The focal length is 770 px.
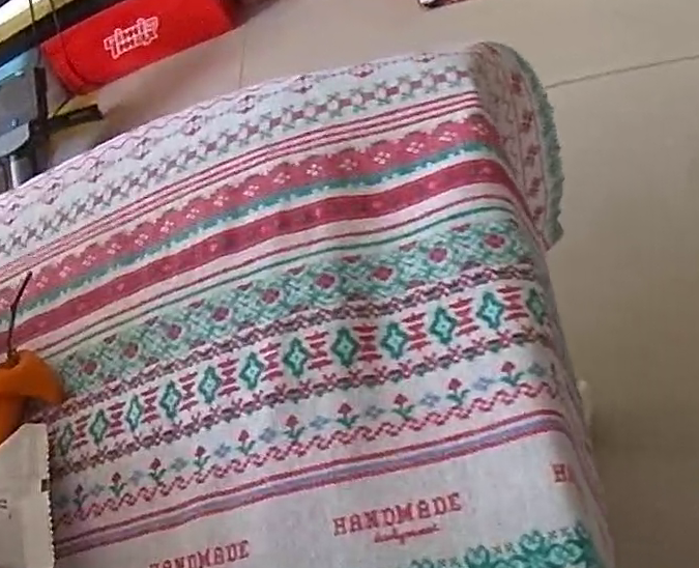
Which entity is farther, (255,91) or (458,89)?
(255,91)

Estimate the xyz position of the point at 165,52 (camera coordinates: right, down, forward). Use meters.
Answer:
(-0.275, -0.356, 1.108)

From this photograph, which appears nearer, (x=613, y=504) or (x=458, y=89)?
(x=458, y=89)

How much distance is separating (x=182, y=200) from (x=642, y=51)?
0.62 metres

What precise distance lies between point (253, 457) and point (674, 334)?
1.416 feet

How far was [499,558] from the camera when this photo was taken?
21.5 centimetres

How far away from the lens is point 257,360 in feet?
0.92

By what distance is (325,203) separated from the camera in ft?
1.05

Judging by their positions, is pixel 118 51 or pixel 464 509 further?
pixel 118 51

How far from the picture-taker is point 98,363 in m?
0.32

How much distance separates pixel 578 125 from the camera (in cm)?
74.5

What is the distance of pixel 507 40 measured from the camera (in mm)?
863

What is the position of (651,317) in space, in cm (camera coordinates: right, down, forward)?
(24.3, 2.1, 59.3)

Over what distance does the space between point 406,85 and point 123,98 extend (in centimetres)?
83.1

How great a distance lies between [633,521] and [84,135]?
899mm

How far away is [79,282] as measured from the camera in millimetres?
352

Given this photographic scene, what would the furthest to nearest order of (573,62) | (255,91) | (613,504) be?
(573,62)
(613,504)
(255,91)

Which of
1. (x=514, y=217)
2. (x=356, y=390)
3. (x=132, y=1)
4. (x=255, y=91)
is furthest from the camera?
(x=132, y=1)

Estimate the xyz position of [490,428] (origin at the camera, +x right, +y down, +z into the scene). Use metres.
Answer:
(0.045, 0.046, 0.242)

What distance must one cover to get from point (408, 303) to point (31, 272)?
0.670 ft

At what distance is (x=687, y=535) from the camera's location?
0.48 m

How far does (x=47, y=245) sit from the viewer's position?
38.1cm

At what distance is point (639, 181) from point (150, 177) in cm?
47.4
